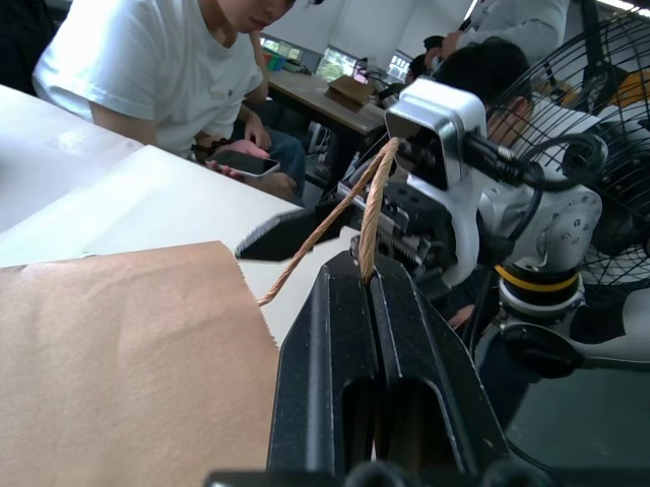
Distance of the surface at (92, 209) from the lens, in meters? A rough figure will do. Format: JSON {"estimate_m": 0.42}
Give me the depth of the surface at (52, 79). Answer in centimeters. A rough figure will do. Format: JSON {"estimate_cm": 68}
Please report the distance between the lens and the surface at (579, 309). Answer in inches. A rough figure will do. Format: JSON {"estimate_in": 13}
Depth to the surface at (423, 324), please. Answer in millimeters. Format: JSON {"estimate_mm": 67}
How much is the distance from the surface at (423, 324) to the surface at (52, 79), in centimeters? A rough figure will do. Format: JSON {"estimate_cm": 84}
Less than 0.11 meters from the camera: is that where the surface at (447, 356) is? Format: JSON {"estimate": true}
